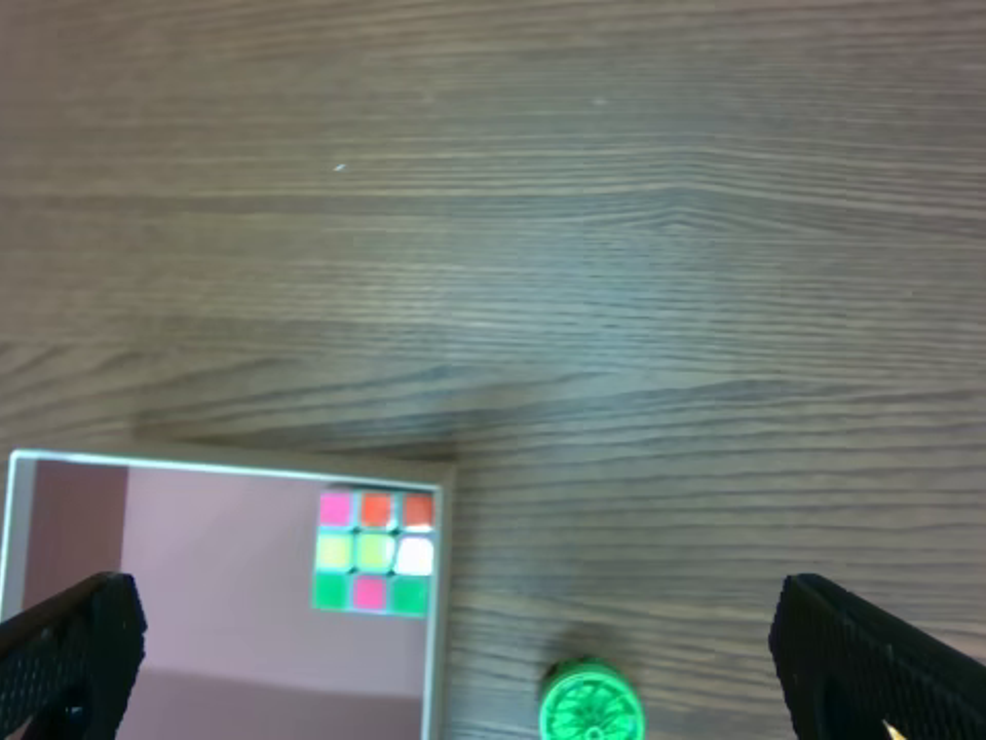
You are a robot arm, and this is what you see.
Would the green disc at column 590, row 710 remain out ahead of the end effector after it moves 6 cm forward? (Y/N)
Y
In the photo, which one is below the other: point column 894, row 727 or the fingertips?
Point column 894, row 727
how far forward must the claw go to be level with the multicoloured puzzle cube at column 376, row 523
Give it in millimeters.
About 176 mm
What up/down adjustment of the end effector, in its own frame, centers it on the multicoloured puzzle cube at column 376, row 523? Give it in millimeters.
Down: 120 mm
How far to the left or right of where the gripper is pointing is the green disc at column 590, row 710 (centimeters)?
Right: 7.0 cm
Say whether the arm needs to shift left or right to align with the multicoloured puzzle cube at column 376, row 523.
Left
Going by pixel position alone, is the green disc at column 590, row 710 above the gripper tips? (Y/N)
N
